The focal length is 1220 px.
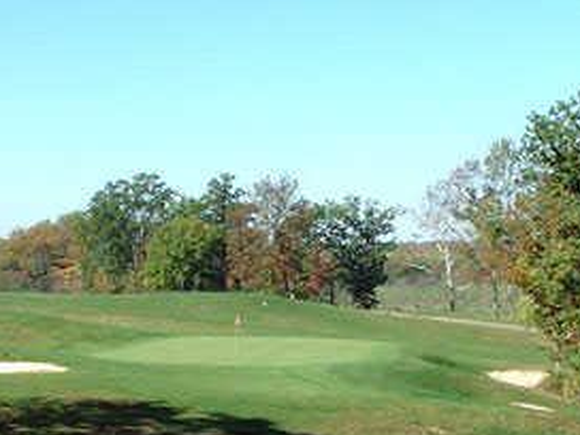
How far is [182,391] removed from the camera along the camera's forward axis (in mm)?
39064

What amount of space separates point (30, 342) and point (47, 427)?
78.0ft

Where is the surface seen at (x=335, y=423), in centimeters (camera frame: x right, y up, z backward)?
(142, -637, -3751)

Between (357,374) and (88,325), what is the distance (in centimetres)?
1988

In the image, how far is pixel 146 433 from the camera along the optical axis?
33.1m

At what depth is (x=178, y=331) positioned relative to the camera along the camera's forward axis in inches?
2671

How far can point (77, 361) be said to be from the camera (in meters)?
45.6

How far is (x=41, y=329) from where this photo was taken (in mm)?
58334

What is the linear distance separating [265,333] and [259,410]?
112ft

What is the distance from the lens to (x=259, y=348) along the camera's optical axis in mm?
54001

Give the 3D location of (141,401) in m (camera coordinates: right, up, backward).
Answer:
(-4.50, -5.60, -36.56)

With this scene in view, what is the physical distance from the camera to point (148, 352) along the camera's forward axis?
54.6 meters

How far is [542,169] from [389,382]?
13.7m

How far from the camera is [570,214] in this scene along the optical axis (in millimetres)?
51515

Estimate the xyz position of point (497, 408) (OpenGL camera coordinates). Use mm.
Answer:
(7536, -6932, -44286)

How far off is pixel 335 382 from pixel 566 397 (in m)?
15.5

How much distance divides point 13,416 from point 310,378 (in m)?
14.8

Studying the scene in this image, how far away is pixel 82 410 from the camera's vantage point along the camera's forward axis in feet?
113
